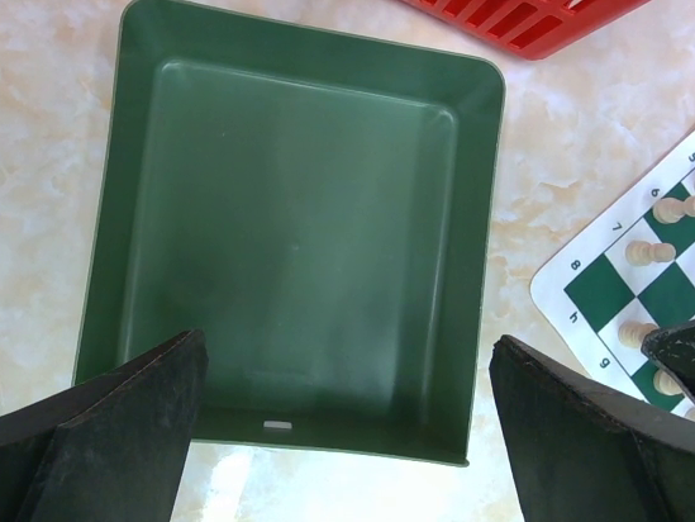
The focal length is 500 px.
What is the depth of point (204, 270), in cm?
27.9
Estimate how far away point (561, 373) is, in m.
0.109
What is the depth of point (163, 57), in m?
0.269
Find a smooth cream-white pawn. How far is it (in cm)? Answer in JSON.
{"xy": [669, 210], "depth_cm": 31.1}
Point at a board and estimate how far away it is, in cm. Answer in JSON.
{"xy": [586, 290], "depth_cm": 31.2}
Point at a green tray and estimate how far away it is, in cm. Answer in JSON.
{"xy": [294, 210], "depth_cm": 28.7}
